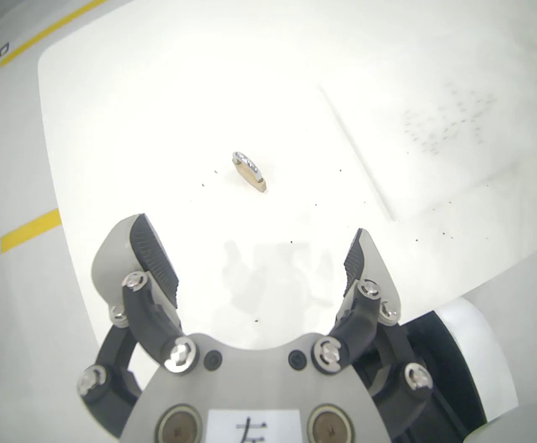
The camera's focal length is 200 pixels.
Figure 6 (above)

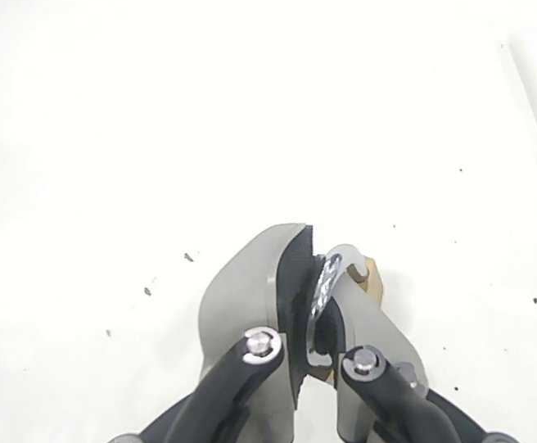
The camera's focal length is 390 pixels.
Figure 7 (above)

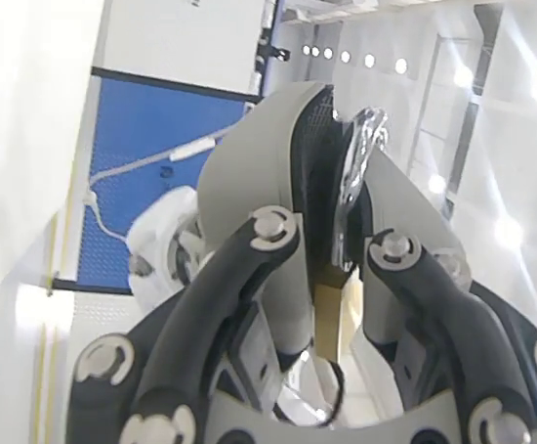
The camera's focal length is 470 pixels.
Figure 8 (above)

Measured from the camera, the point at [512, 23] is 6.08 metres away.
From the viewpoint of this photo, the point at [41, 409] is 4.30 metres away.
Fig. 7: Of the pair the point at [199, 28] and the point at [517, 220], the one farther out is the point at [199, 28].
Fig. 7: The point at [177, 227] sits 0.18 metres from the camera.
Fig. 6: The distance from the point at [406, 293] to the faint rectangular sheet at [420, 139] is 0.19 metres.
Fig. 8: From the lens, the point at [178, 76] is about 3.24 metres away.
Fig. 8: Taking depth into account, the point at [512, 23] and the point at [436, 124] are 2.00 metres apart.
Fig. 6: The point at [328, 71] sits 0.26 metres from the camera.
